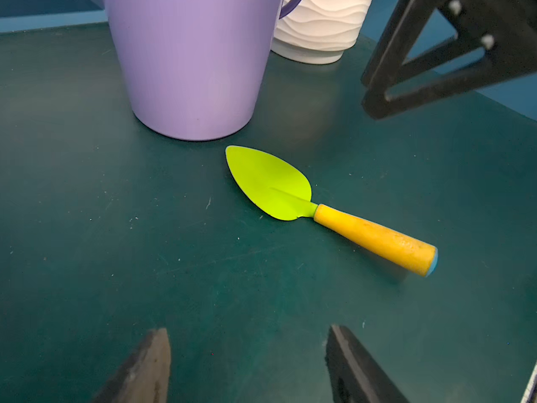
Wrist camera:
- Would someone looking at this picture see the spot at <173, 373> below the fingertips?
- Yes.
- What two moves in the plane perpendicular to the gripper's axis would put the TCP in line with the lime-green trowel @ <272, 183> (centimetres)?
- 2.2 cm to the right; 5.2 cm down.
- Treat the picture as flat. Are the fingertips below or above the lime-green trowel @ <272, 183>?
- Below.
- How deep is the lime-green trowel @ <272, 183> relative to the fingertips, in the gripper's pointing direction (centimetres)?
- 17.7 cm.
